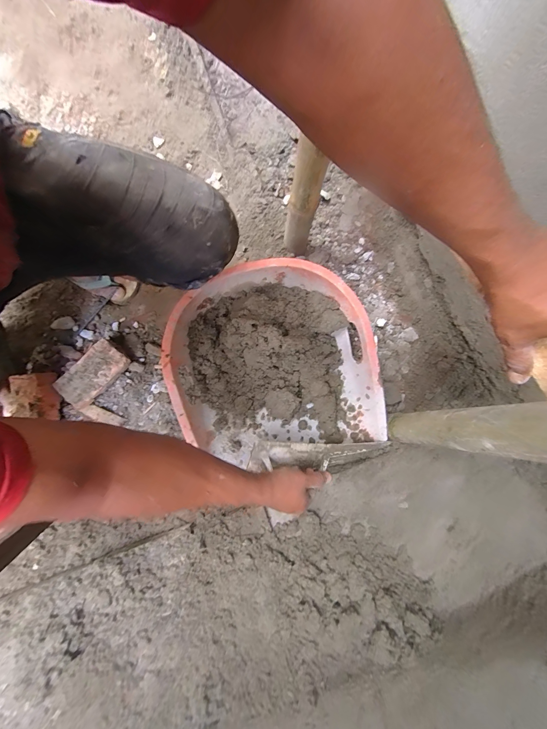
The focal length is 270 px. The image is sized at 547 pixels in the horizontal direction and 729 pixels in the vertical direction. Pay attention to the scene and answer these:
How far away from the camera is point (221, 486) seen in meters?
0.372

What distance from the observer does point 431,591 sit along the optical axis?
0.508m

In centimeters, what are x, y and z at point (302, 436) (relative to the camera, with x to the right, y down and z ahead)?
(6.4, 15.7, 59.2)

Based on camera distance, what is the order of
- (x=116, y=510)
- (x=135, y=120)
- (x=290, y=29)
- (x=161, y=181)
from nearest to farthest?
(x=290, y=29) → (x=116, y=510) → (x=161, y=181) → (x=135, y=120)

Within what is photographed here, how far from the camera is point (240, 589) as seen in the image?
0.492 m

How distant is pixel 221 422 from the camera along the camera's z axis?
579mm

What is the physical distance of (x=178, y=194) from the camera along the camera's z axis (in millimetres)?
365

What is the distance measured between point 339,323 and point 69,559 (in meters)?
0.720

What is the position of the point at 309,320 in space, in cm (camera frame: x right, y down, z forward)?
(7.7, -9.3, 57.1)

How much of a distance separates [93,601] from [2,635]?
0.163 metres

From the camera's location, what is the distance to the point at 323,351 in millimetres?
602

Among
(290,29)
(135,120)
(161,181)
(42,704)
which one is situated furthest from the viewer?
(135,120)

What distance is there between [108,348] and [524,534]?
0.950 metres

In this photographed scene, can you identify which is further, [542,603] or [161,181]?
[542,603]

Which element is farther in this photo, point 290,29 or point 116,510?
point 116,510

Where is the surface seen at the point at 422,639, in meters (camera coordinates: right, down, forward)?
(0.252, 0.466, 0.458)

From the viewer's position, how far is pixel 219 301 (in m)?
0.599

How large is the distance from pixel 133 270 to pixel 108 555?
1.774ft

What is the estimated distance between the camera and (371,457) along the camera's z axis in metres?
0.579

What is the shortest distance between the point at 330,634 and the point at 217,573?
21.5cm

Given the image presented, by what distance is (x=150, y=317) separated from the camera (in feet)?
2.247

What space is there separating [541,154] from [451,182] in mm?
388

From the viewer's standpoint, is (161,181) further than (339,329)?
No
